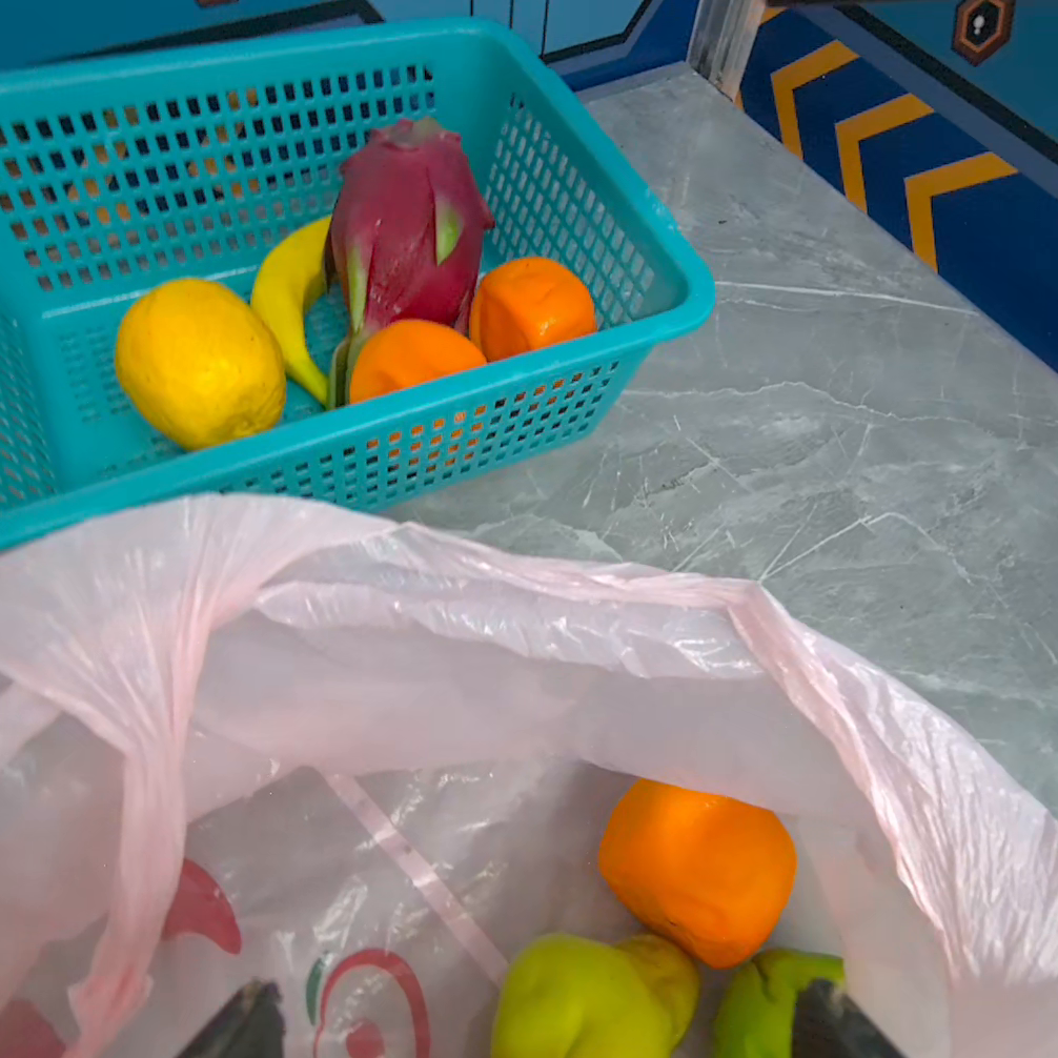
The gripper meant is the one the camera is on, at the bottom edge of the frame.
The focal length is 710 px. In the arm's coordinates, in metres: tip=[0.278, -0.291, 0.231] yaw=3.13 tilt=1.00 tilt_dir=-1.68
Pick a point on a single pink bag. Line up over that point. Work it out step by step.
Single pink bag: pixel (974, 853)
Where the gripper would land: (457, 1049)
Offset right in the picture ≈ 0.123 m
Offset up in the picture ≈ 0.037 m
Picture right, in the arm's axes = (cos(yaw), sin(yaw)) = (cos(3.13), sin(3.13)) = (-1.000, 0.012)
Picture up, in the arm's axes = (-sin(yaw), cos(yaw)) = (-0.012, -1.000)
Move = offset right × picture right + offset up × picture up = 0.123 × (-1.000, 0.012) + 0.037 × (-0.012, -1.000) = (-0.123, -0.036) m
Goal = tip + move = (0.278, -0.291) + (-0.123, -0.036) = (0.155, -0.327) m
Length of the move = √((-0.123)² + (-0.036)²) = 0.128 m
Lined up to begin with (within 0.02 m)? 0.128 ≥ 0.02, so no
